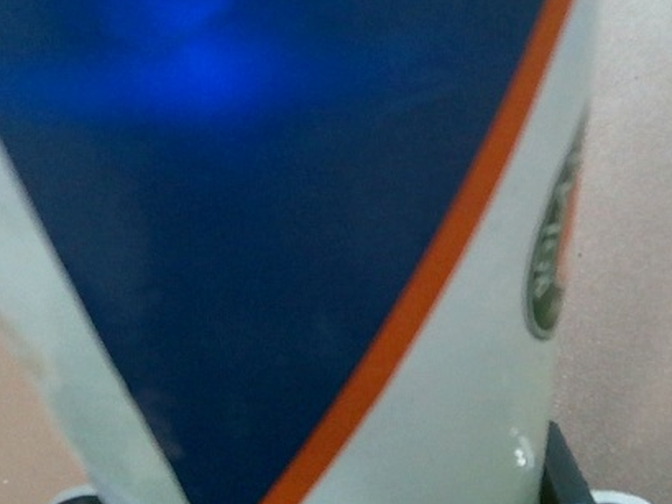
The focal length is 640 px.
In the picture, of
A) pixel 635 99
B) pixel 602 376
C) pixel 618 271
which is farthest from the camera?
pixel 635 99

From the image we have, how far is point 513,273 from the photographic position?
0.237 feet

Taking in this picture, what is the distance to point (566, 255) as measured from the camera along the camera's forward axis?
0.218 meters

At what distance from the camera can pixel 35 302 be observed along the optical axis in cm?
6.8

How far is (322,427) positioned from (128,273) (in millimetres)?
27

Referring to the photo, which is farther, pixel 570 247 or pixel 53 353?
pixel 570 247

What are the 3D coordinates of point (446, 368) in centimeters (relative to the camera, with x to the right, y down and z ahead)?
(1.3, 1.3, 7.3)

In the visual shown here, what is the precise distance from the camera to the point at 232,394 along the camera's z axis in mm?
71

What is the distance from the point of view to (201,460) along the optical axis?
0.077 meters

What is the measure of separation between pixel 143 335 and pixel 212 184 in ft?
0.062

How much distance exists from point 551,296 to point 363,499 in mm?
35

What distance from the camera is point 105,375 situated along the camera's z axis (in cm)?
7.2

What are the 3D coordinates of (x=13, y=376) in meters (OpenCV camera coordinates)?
(-0.106, 0.041, 0.225)

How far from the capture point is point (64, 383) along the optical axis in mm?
76

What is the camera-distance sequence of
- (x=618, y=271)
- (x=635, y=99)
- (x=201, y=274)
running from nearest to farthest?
(x=201, y=274), (x=618, y=271), (x=635, y=99)

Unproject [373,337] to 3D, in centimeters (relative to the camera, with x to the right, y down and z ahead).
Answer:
(0.4, 0.9, 6.8)

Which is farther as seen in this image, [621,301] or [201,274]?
[621,301]

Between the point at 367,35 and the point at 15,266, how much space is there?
0.135 feet

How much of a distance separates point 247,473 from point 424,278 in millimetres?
32

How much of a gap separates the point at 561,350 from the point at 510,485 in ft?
0.355

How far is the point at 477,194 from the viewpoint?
0.212ft

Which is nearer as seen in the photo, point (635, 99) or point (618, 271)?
point (618, 271)

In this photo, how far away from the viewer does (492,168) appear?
2.52 inches
